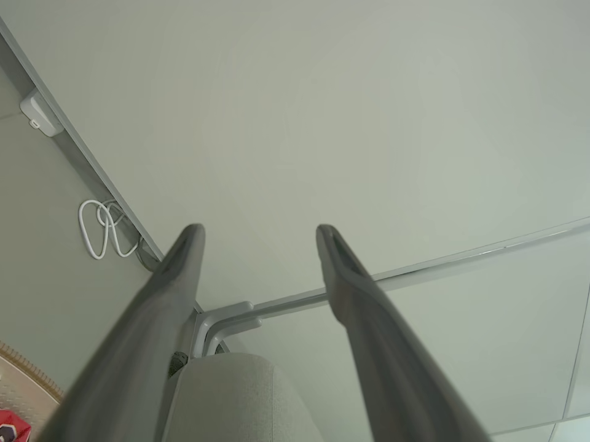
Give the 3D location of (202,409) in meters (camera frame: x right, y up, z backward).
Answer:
(-0.188, -0.387, -0.604)

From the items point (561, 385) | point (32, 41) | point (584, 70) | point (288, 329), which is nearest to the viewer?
point (32, 41)

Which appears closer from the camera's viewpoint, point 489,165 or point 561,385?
point 489,165

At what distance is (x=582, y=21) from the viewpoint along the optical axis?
57.5cm

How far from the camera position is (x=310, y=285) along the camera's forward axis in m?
0.919

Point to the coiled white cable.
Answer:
[106, 229]

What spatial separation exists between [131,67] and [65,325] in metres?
0.540

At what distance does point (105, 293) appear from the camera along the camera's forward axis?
687mm

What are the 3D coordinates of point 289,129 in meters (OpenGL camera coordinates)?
(-0.013, 0.203, -0.664)

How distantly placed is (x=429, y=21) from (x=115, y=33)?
604 millimetres

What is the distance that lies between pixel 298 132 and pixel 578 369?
138.6 cm

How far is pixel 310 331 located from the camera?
1026 millimetres

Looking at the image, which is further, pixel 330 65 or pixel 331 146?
pixel 331 146

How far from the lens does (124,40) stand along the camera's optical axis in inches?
21.52

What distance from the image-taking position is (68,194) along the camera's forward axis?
655 mm

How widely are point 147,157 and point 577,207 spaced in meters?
1.093

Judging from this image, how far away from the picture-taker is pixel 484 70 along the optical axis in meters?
0.620

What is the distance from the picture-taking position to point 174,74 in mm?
587
